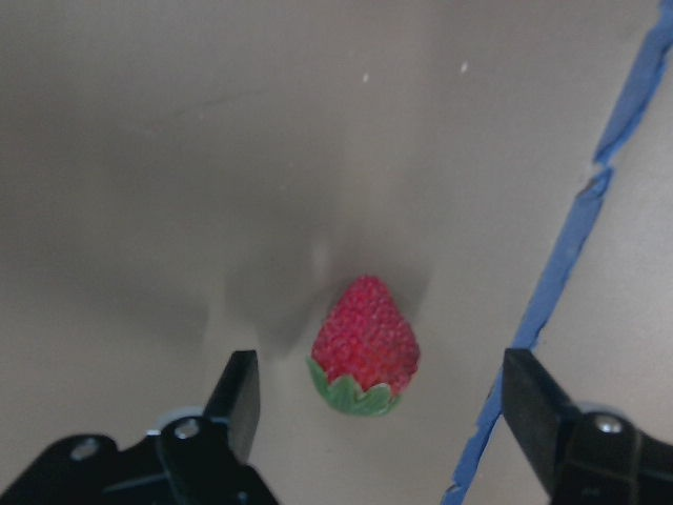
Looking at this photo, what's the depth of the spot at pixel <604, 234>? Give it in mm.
155 mm
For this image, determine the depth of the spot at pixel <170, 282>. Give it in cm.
14.6 cm
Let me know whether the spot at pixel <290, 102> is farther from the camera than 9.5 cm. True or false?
true
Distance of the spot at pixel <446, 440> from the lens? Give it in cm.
19.4 cm
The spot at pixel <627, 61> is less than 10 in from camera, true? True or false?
true
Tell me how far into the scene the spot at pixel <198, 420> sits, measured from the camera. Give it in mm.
110 mm
